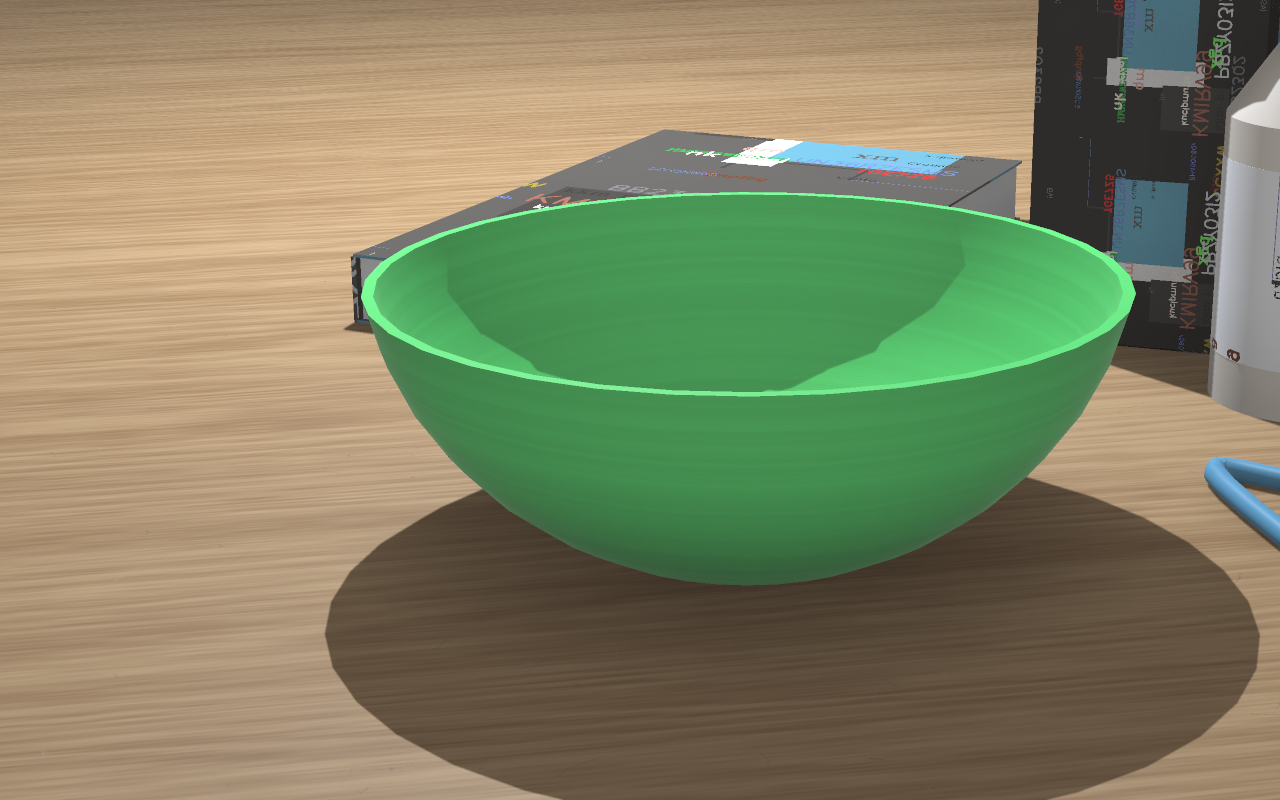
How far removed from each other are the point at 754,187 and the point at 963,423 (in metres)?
0.370

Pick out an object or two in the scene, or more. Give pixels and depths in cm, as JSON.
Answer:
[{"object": "bowl", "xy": [748, 331], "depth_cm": 64.5}]

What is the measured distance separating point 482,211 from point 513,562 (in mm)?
281

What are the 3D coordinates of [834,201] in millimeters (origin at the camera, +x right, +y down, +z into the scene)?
(56, -58, 645)

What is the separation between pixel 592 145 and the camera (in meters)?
1.045

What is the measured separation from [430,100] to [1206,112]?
552 mm

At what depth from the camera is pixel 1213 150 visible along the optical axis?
0.696m

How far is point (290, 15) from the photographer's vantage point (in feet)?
4.780

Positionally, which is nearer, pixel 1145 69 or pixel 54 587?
pixel 54 587

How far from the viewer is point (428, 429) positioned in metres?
0.535

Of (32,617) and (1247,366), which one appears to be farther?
(1247,366)

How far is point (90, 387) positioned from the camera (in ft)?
2.298

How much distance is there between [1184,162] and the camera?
0.700 m

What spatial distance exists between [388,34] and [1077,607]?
92.8 centimetres

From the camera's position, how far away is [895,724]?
46.9cm

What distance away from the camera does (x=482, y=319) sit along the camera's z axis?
61.4cm

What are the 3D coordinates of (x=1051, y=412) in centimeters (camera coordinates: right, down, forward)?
(9.4, 0.3, 50.8)

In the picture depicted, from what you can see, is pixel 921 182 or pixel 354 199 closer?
pixel 921 182
